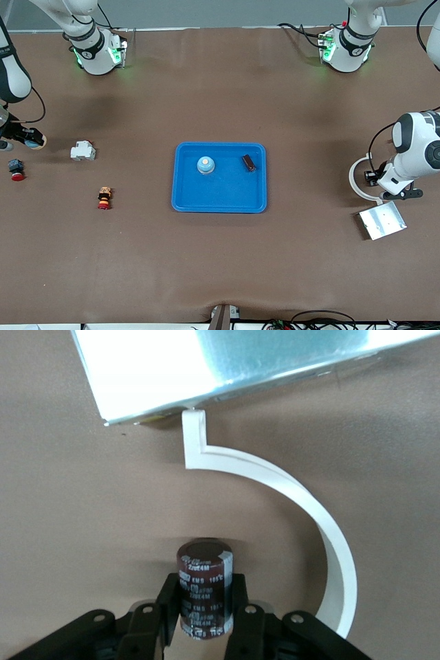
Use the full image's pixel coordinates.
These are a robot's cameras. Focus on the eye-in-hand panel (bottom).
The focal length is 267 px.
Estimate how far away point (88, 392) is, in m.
0.138
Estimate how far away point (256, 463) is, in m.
0.128
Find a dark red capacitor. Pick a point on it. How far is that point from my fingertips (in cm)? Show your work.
Where the fingertips would meet: at (205, 598), depth ≈ 16.4 cm
Dark red capacitor: at (203, 589), depth ≈ 13.2 cm
Forward = object depth - fingertip depth = 13.2 - 16.4 = -3.2 cm
Right of the fingertips ≈ 0.1 cm
Down from the fingertips ≈ -1.7 cm
Distance = √(forward² + right² + down²) = √((-3.2)² + 0.1² + (-1.7)²) = 3.6 cm
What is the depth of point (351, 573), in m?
0.134
